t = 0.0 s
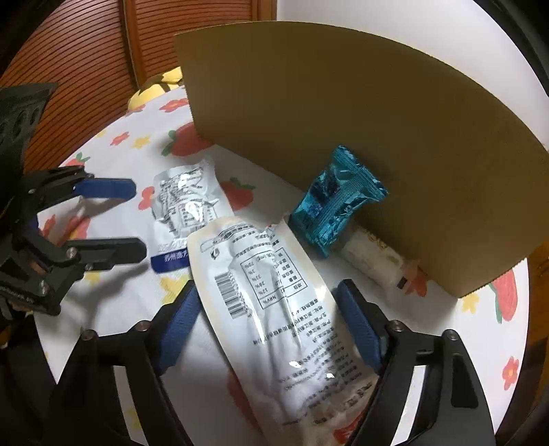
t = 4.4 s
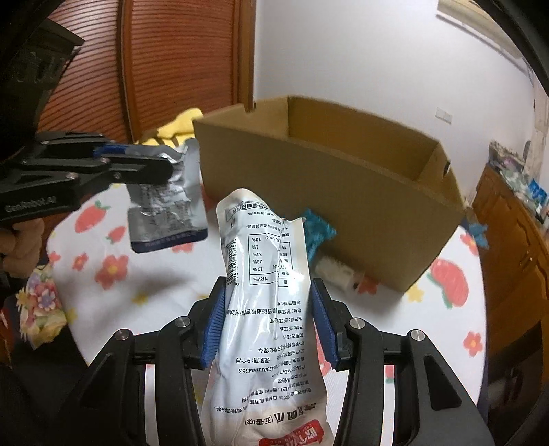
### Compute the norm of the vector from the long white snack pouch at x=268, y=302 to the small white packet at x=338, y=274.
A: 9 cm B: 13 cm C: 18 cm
B: 13 cm

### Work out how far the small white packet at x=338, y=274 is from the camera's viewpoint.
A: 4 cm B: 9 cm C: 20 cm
C: 20 cm

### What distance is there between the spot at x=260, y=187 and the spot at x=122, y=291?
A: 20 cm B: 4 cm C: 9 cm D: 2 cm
A: 20 cm

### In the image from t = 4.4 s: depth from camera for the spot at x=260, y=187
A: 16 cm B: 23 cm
B: 23 cm

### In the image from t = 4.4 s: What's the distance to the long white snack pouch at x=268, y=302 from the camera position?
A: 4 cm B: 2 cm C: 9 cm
C: 9 cm

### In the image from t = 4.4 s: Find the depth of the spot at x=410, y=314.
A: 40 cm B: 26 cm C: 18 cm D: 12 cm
C: 18 cm

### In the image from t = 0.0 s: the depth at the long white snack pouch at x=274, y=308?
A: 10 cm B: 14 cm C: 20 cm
A: 10 cm

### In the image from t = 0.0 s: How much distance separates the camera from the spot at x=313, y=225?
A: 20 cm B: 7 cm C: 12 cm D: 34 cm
C: 12 cm

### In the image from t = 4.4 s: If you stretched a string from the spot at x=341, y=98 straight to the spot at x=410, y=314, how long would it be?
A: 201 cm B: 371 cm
A: 201 cm

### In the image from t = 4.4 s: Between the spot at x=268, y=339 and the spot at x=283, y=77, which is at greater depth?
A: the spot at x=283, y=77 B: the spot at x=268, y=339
A: the spot at x=283, y=77

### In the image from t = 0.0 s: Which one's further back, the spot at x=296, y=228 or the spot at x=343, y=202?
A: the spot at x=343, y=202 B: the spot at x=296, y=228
B: the spot at x=296, y=228

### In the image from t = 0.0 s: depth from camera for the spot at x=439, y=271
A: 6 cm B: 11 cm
B: 11 cm

